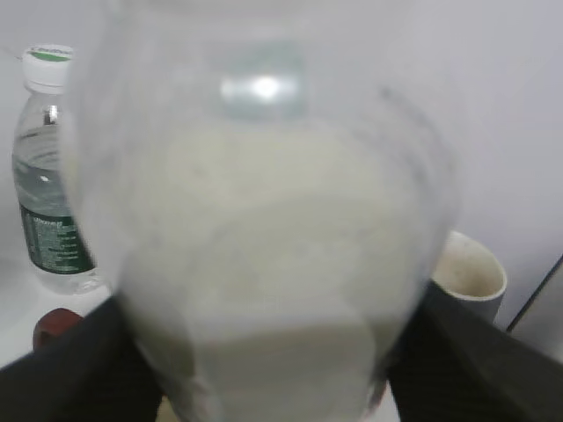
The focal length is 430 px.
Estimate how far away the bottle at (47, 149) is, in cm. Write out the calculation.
Real size ≈ 16.3 cm
Edges: (34, 46), (65, 292)
Size in the image = √((65 - 34)² + (292 - 46)²) = 248 px
Distance = focal length · real size / size in the image = 430 · 16.3 / 248 = 28.3 cm
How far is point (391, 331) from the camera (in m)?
0.105
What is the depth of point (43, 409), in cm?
5.6
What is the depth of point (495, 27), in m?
0.290
